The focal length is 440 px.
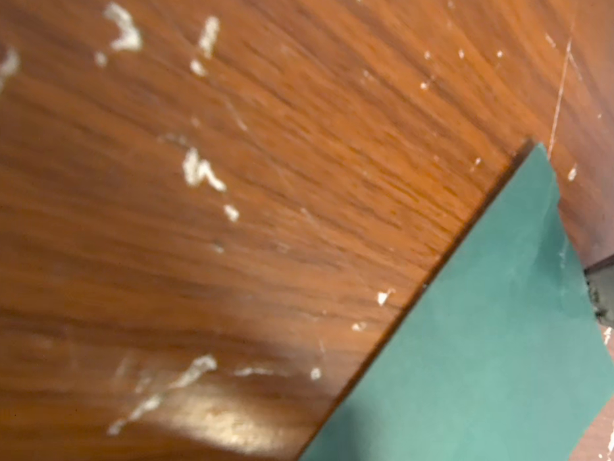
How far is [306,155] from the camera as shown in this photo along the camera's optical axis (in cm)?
7.9

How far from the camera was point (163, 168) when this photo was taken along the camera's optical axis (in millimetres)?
67

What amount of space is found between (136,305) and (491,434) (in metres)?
0.113

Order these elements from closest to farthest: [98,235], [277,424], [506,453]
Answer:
[98,235], [277,424], [506,453]

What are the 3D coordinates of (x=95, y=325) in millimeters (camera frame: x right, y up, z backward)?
(-29, -13, -65)

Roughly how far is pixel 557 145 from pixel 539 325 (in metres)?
0.052

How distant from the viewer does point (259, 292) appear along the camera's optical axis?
0.077 metres

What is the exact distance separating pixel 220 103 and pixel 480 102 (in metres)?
0.062

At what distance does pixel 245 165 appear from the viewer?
7.3 cm

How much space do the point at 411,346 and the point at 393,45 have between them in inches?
2.40

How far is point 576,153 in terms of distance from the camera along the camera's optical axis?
0.127 metres

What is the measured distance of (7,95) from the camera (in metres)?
0.057

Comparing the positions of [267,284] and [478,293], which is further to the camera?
[478,293]

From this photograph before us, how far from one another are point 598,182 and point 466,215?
7.0 cm

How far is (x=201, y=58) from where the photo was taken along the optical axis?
6.7 centimetres

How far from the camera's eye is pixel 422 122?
0.092m

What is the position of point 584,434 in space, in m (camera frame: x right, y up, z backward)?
(0.119, -0.081, -0.172)

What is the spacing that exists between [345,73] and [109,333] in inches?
2.15

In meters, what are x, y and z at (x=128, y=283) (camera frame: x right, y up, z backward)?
(-0.025, -0.007, -0.066)

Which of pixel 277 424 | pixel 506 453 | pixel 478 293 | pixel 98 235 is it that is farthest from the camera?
pixel 506 453

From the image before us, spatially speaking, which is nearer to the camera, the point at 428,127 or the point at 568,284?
the point at 428,127

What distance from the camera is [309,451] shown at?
90 mm

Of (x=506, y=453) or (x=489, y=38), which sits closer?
(x=489, y=38)
